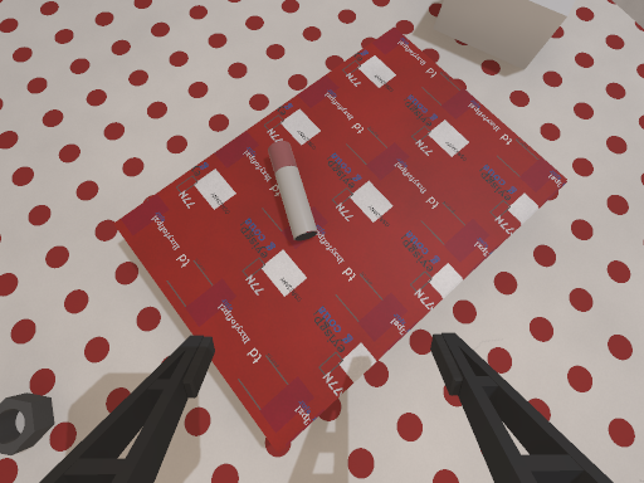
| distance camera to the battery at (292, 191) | 13.1 cm |
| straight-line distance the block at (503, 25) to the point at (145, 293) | 23.3 cm |
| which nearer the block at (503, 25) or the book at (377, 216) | The book |
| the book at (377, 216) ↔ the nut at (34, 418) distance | 16.5 cm |
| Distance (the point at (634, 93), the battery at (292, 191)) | 21.0 cm |
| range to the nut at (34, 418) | 12.7 cm |
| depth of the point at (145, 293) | 15.0 cm |
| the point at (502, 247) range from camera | 15.7 cm |
